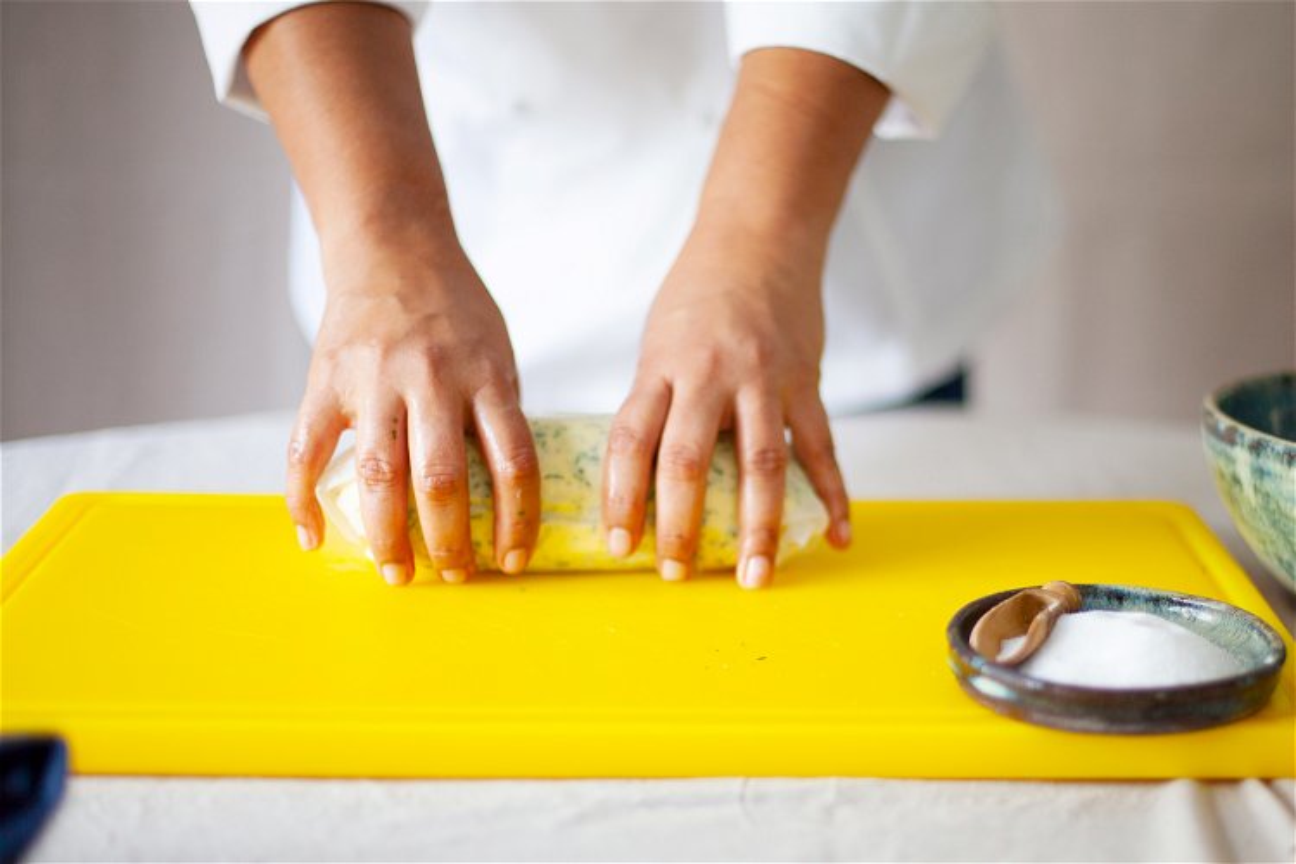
**Question:** Give an estimate of the distance between the white salt in dish at [1124, 652] and the cylinder of herbed butter at [579, 507]. Give it in mm.
**Answer:** 244 mm

**Question:** What's the camera depth reading for the white salt in dish at [1124, 652] in mm?
**Answer:** 706 mm

**Question:** Looking at this photo, would you say the wooden scoop is nearer to the camera than pixel [334, 213]?
**Answer:** yes

**Question:** the depth at the cylinder of herbed butter in mm?
**Answer:** 852 mm

**Question:** Distance of pixel [1186, 569] from the lens in mm?
**Answer:** 874 mm

**Question:** Estimate depth: pixel [469, 168]. Give it in mm.
**Answer:** 1121 mm

